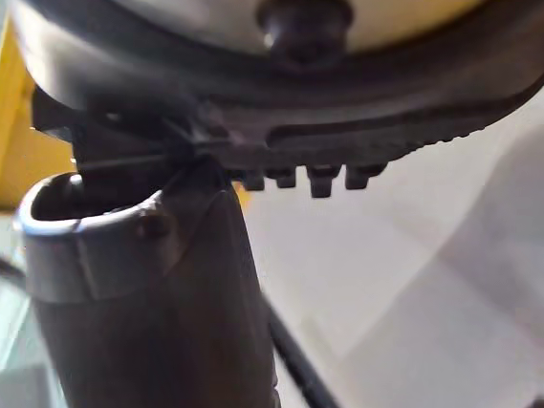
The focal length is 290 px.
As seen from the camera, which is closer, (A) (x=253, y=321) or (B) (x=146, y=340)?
(B) (x=146, y=340)

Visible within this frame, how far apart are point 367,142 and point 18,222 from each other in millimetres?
75

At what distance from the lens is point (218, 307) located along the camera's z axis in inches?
2.53

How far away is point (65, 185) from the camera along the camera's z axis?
6.7 centimetres

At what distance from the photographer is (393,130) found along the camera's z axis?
0.07 metres

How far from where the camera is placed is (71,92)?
0.06 m

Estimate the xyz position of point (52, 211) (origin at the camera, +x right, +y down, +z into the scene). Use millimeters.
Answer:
(-48, 2, 64)

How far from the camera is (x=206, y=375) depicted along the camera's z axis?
62 millimetres

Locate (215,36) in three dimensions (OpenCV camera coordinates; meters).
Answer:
(-0.010, -0.031, 0.054)

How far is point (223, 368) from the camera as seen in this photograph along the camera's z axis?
0.214 ft

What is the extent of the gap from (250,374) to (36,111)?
7.9cm

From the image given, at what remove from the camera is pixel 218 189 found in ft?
0.22

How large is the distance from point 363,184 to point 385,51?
5.4cm

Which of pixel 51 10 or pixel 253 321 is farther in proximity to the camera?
pixel 253 321

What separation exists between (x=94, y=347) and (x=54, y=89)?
2.14 inches

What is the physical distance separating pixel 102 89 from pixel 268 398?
8.8 centimetres

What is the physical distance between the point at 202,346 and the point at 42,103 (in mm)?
65

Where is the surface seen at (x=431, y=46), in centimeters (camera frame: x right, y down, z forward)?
(3.0, -2.9, 5.3)

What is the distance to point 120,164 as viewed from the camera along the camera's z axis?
0.07 m

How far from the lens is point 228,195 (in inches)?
2.71
